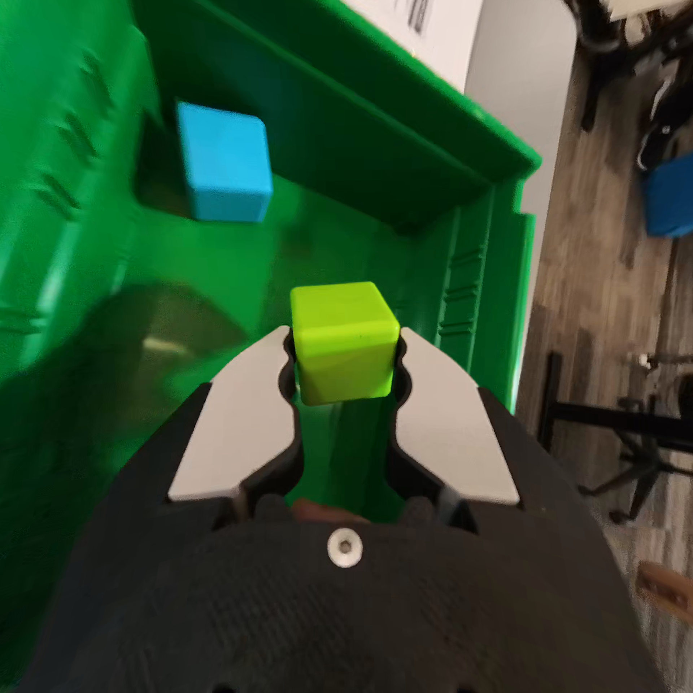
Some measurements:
Q: For my depth test, please say which of the green bin @ (x=337, y=123) and the lime green cube @ (x=343, y=345) is the farther object.
A: The green bin
Q: Which one is farther, camera-wise: the spot at pixel (x=20, y=162) or the spot at pixel (x=223, y=32)?
A: The spot at pixel (x=223, y=32)
Q: Of the two, the spot at pixel (x=639, y=112) and the spot at pixel (x=26, y=569), which one is farther back?
A: The spot at pixel (x=639, y=112)
